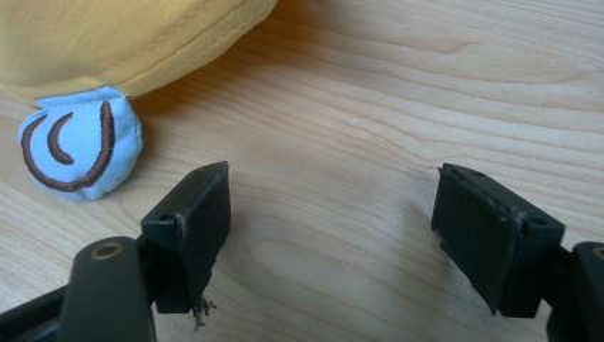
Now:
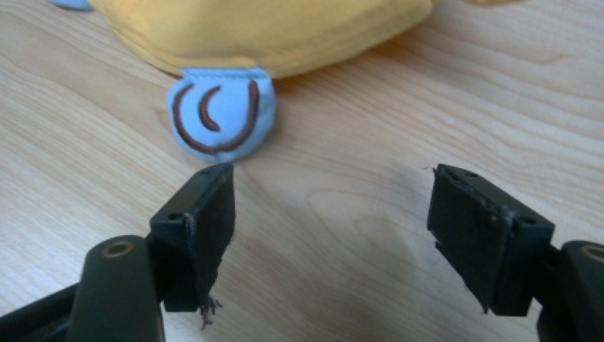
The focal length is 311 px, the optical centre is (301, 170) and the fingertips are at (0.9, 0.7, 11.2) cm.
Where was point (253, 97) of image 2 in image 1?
[106, 120]
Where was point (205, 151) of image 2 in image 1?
[64, 189]
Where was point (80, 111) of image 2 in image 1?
out of view
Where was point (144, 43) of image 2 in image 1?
out of view
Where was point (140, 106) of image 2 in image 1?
[5, 148]
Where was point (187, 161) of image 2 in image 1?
[53, 203]
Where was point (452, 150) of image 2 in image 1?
[356, 152]
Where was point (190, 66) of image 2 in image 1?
[41, 95]
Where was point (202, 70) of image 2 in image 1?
[56, 98]
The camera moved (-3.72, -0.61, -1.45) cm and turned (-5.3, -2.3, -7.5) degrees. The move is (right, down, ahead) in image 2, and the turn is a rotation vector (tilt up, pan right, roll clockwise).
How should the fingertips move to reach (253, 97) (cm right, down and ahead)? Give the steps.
Match in image 1: (106, 120)
Lens distortion: small
With the camera's turn undone = (106, 120) rotated by (5.3, 2.3, 7.5) degrees = (129, 67)
Disparity in x = 129 − 253 = -124 px
Pixels from centre = 129 − 301 = -172 px
Depth = (focal length × move right − pixels from centre × move ahead) ÷ disparity = (311 × (-3.72) − (-172) × (-1.45)) ÷ (-124) = (-1156.92 − 249.4) ÷ (-124) = -1406.32 ÷ (-124) = 11.3 cm
Right of the camera = (x − centre x) × depth ÷ focal length = (253 − 301) × 11.3 ÷ 311 = -1.7 cm
Down from the camera = (y − centre y) × depth ÷ focal length = (97 − 170) × 11.3 ÷ 311 = -2.7 cm
Offset = (right, down, depth) − fingertips = (-1.7, -2.7, 11.3) − (0.9, 0.7, 11.2) = (-2.6, -3.4, 0.1) cm
Between the fingers? no
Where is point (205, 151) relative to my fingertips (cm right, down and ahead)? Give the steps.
Match in image 1: (64, 189)
Lens distortion: small
With the camera's turn undone = (64, 189) rotated by (5.3, 2.3, 7.5) degrees = (84, 131)
Disparity in x = 84 − 205 = -121 px
Pixels from centre = 84 − 301 = -217 px
Depth = (focal length × move right − pixels from centre × move ahead) ÷ disparity = (311 × (-3.72) − (-217) × (-1.45)) ÷ (-121) = (-1156.92 − 314.65) ÷ (-121) = -1471.57 ÷ (-121) = 12.2 cm
Right of the camera = (x − centre x) × depth ÷ focal length = (205 − 301) × 12.2 ÷ 311 = -3.8 cm
Down from the camera = (y − centre y) × depth ÷ focal length = (151 − 170) × 12.2 ÷ 311 = -0.7 cm
Offset = (right, down, depth) − fingertips = (-3.8, -0.7, 12.2) − (0.9, 0.7, 11.2) = (-4.7, -1.4, 1.0) cm
Between the fingers? maybe
